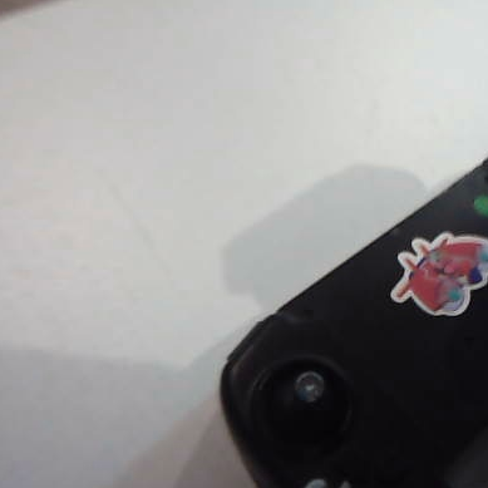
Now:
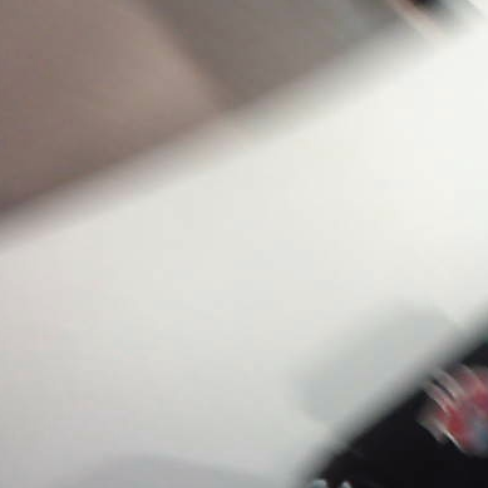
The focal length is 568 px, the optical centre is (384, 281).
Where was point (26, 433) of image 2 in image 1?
out of view
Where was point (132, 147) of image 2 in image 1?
hidden
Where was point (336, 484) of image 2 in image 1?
on the gripper
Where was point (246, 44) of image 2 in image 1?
out of view
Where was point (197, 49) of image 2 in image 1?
out of view
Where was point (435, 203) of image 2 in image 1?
[389, 46]
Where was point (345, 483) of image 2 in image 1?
on the gripper
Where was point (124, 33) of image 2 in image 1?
out of view
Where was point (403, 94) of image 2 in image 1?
out of view
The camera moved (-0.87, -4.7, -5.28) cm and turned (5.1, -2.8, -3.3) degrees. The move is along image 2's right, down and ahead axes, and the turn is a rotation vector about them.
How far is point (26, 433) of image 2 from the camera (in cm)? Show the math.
Same point in image 1: out of view, so can't triangulate
Depth by eye ≈ 25.3 cm
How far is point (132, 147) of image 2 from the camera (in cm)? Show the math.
Same point in image 1: hidden, so can't triangulate
Depth by eye ≈ 116.3 cm
